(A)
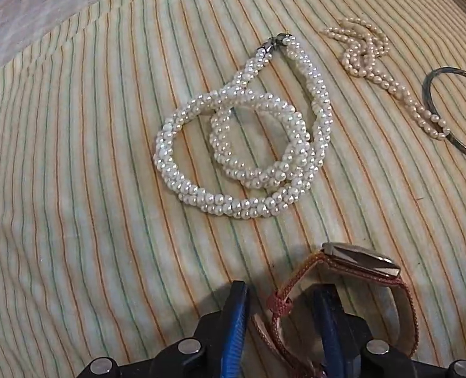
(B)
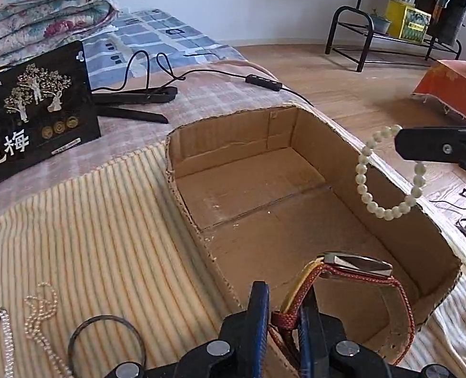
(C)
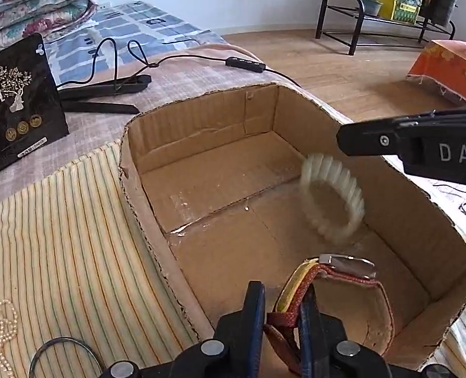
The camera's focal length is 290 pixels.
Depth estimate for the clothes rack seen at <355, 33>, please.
144.2cm
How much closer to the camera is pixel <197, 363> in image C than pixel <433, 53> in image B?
227.2cm
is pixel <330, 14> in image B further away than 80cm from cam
yes
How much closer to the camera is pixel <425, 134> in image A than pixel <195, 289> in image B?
10.7cm
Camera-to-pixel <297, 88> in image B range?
130.9cm
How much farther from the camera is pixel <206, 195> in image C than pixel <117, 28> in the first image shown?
7.7cm
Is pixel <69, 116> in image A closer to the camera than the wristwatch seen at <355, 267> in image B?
no
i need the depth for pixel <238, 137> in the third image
30.9cm
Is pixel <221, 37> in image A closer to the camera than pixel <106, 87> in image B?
yes
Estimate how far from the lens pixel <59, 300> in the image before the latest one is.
21.8cm
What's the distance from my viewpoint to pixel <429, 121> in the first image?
13.2cm
